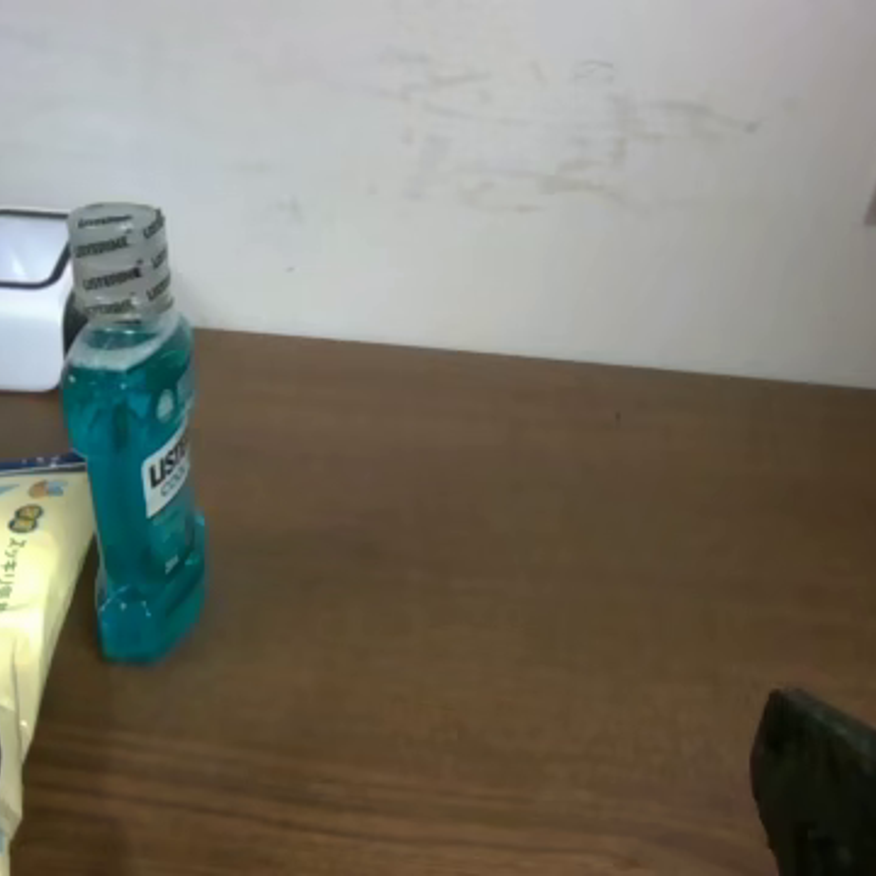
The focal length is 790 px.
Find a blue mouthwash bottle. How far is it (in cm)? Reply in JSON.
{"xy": [139, 439], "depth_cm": 27.6}
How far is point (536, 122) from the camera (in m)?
0.554
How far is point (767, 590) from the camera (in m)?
0.399
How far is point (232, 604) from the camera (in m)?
0.360
